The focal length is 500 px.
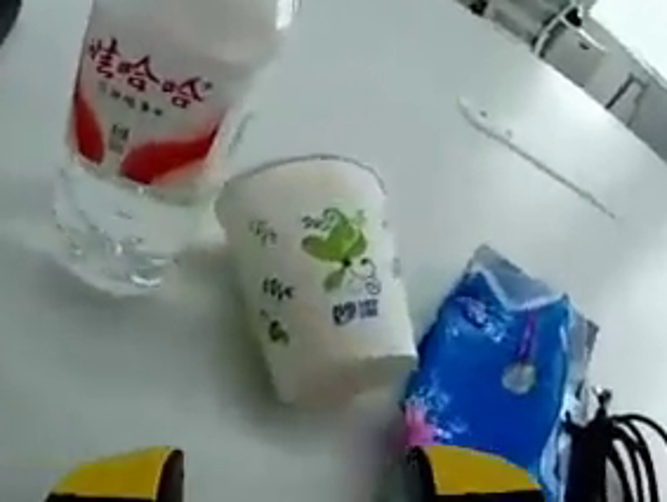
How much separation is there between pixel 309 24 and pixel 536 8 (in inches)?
127.43

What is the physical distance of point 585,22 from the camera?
3.760 m

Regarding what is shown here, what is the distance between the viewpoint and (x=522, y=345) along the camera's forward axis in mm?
234

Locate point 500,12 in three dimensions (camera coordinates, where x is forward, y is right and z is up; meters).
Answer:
(3.027, 1.183, 1.625)

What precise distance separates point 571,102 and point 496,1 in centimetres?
264.3

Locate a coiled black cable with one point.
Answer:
(625, 477)

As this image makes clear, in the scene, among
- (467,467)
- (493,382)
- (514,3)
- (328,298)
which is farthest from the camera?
(514,3)

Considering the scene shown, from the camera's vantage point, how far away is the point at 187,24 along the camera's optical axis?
102 millimetres

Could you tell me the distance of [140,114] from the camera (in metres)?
0.117

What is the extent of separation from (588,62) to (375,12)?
10.654 feet

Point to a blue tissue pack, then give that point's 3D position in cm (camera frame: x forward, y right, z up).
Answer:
(496,380), at (22.0, 7.7, -6.1)

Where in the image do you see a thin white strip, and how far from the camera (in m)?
[498, 128], 0.508 m

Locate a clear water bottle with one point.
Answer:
(168,53)

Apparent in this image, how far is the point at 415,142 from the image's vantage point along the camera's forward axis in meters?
0.384

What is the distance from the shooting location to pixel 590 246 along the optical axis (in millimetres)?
444

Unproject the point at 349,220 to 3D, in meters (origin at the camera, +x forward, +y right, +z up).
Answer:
(0.176, 0.006, 0.011)

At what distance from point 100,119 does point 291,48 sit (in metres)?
0.304

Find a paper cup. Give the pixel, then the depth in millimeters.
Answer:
[319, 274], 165 millimeters

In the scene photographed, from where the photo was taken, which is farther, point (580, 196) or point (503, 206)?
point (580, 196)

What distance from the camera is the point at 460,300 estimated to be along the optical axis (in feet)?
0.801

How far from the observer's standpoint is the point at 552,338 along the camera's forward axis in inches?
8.87

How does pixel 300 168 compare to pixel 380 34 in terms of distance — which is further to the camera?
pixel 380 34
